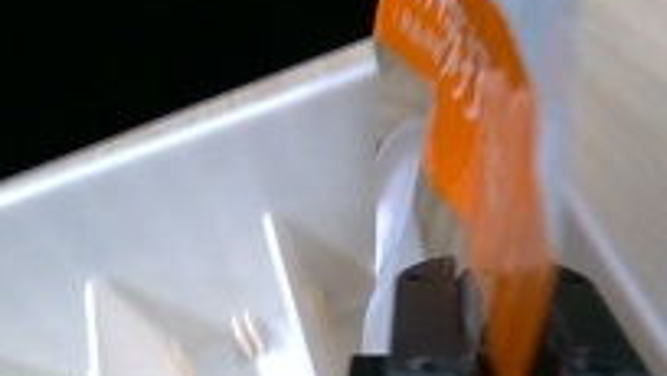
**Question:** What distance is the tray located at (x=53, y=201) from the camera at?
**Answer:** Maybe 19.2 centimetres.

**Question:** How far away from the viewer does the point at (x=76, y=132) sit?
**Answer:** It's about 93.2 centimetres away.

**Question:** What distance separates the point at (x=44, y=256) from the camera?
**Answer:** About 20.2 centimetres.

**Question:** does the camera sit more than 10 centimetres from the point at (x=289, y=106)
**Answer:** Yes

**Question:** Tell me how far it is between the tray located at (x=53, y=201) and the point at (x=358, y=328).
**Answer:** About 10.5 centimetres, straight-line.

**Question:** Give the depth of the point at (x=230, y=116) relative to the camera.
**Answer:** Close to 19.1 centimetres.

